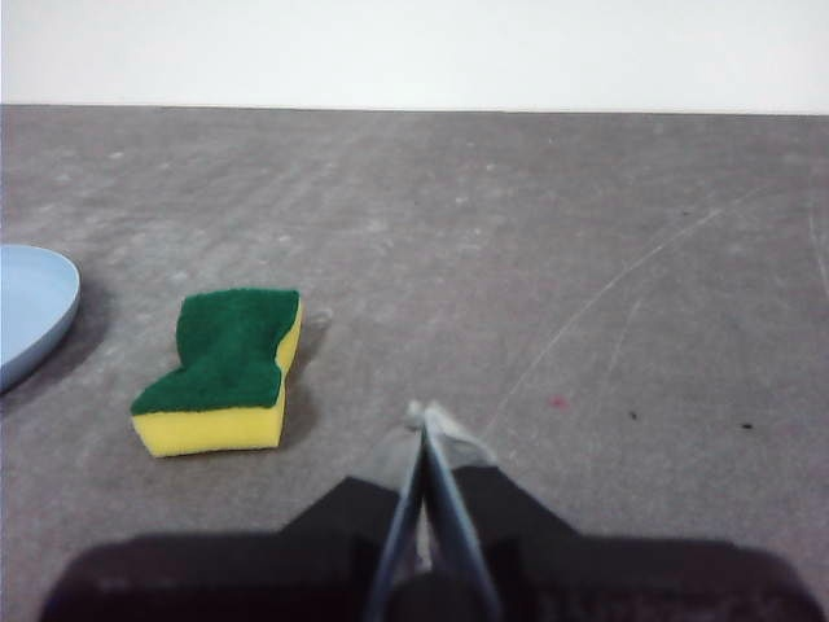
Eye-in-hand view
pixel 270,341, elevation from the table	2.7 cm
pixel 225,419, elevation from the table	2.9 cm
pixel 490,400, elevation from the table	0.0 cm
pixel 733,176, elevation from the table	0.0 cm
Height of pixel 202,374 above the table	3.4 cm
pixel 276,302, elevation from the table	3.4 cm
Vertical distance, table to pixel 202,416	3.2 cm
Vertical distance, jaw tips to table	11.9 cm
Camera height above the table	21.6 cm
